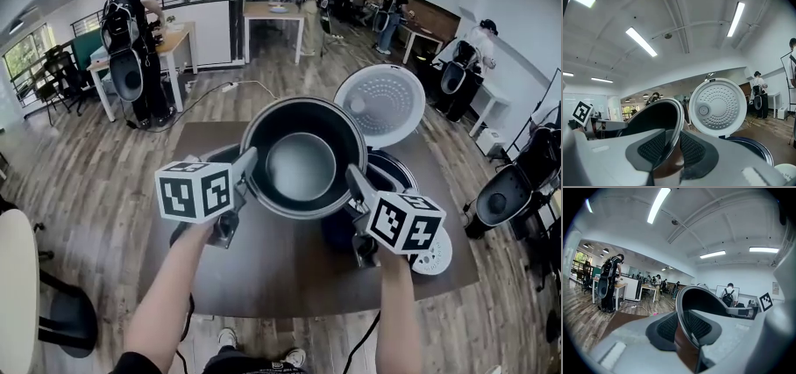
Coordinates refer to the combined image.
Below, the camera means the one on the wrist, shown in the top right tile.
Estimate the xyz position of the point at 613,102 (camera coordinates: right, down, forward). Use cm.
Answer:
(-478.6, 60.6, 341.4)

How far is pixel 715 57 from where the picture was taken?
2665mm

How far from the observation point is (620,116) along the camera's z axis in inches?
145.60

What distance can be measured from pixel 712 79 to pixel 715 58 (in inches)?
125.82

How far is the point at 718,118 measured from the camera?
0.267 meters

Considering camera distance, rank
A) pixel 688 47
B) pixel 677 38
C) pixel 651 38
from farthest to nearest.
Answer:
pixel 688 47 > pixel 677 38 > pixel 651 38

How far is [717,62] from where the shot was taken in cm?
263.3

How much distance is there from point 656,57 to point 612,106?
179.52 inches

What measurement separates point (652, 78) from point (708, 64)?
284.1 centimetres

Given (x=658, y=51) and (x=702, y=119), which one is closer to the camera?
(x=702, y=119)

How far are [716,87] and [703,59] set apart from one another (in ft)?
10.058

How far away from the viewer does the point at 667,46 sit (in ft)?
8.250

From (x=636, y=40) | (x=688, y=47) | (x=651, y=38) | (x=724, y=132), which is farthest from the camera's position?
(x=688, y=47)

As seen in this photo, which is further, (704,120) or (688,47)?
(688,47)

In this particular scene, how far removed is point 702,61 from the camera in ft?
9.181

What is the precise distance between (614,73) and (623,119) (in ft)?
11.588

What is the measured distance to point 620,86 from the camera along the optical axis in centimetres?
400.1

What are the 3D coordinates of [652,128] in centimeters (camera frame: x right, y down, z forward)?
(-8.2, 10.7, 17.5)

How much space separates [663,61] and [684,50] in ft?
3.842

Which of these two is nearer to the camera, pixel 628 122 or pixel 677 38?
pixel 628 122

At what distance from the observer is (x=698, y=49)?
2.847 metres

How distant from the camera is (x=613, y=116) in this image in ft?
10.651

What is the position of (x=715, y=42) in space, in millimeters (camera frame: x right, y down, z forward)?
(1651, -2290, 2405)
